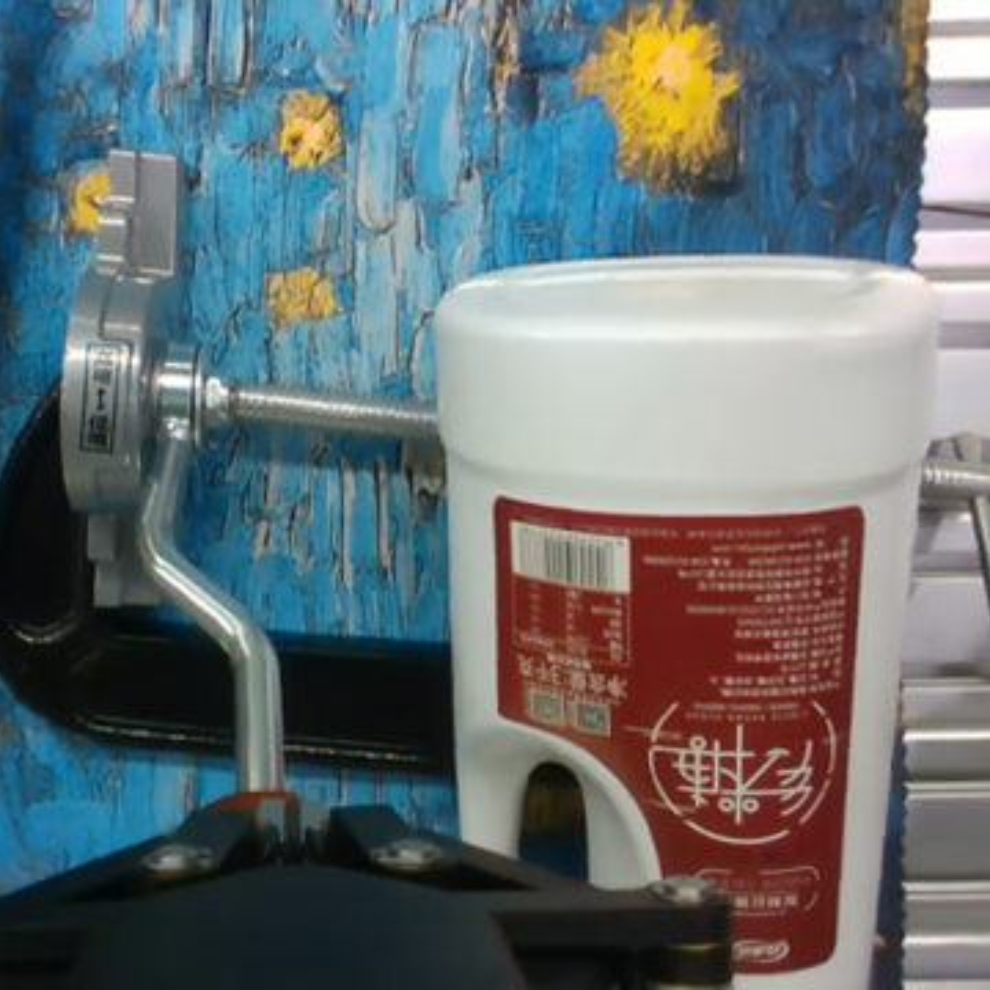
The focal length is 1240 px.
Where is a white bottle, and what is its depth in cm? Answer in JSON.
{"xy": [688, 394], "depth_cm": 29.8}
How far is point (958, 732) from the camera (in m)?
0.45
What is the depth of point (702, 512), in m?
0.30
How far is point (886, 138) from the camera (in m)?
0.41
